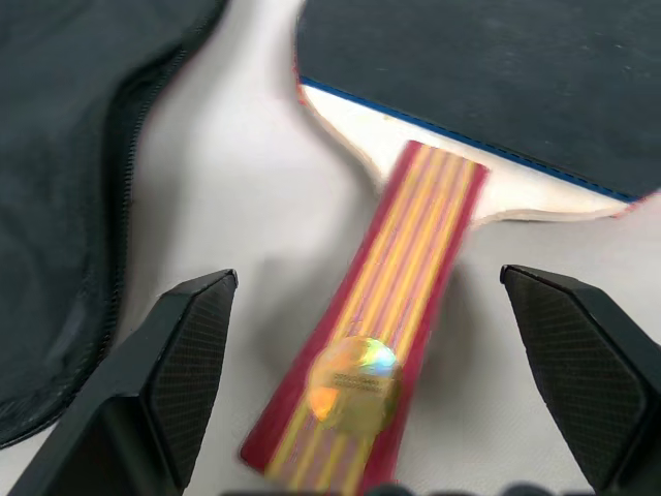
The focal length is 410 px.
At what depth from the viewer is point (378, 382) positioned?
0.298 feet

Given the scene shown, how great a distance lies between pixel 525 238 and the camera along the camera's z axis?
128 millimetres

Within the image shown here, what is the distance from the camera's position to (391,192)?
0.119 m

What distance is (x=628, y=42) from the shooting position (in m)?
0.154

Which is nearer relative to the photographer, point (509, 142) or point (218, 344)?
point (218, 344)

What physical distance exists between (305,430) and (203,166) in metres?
0.093

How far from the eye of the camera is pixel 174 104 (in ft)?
0.506

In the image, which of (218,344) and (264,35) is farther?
(264,35)

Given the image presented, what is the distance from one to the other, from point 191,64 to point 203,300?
12.1 centimetres

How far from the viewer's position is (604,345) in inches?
2.62

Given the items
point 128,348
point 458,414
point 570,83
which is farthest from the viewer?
point 570,83

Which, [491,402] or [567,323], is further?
[491,402]

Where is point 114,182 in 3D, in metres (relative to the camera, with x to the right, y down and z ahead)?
(-0.069, -0.021, 0.132)

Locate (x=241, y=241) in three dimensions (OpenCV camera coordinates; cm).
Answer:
(-2.7, -0.2, 13.0)

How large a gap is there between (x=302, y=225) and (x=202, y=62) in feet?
0.280

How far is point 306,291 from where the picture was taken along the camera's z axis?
0.401 feet

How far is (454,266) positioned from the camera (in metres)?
0.127

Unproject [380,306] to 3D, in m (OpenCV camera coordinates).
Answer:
(0.013, 0.014, 0.098)

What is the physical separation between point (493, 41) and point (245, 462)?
163mm

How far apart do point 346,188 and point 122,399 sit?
97 mm

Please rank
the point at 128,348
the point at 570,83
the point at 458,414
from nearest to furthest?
1. the point at 128,348
2. the point at 458,414
3. the point at 570,83

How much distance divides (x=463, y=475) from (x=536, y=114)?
0.384ft

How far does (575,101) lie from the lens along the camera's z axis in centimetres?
14.2
